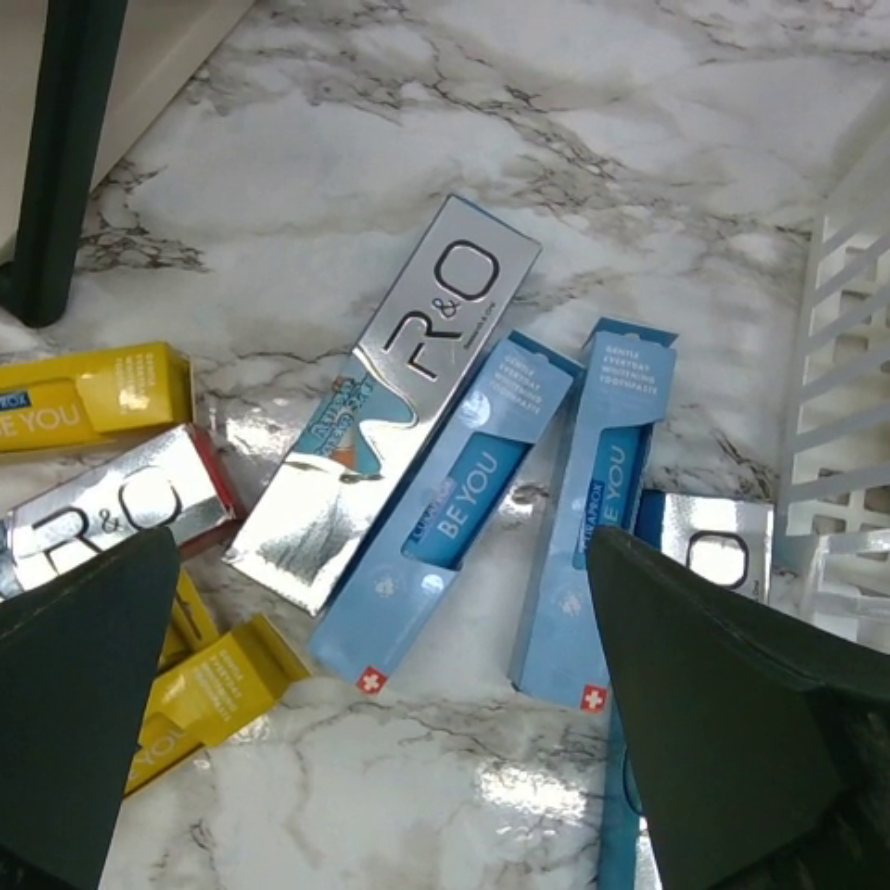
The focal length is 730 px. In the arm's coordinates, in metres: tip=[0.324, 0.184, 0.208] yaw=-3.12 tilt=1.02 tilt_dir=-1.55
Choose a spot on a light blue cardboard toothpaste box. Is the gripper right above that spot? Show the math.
Light blue cardboard toothpaste box: pixel (392, 592)
Spot straight below the gripper: (394, 554)
Error right in the image ≈ -0.001 m
Error up in the image ≈ -0.016 m
Image right, in the arm's axes = (cos(yaw), sin(yaw)) = (cos(-3.12), sin(-3.12)) = (-1.000, -0.022)
Image up, in the arm's axes = (-sin(yaw), cos(yaw)) = (0.022, -1.000)
Move = error right · image right + error up · image up = -0.001 · (-1.000, -0.022) + (-0.016) · (0.022, -1.000) = (0.001, 0.016) m
Target = tip + move = (0.324, 0.184) + (0.001, 0.016) = (0.325, 0.200) m
Distance to move = √(0.001² + 0.016²) = 0.016 m
Lined up (within 0.02 m)? 0.016 < 0.02, so yes
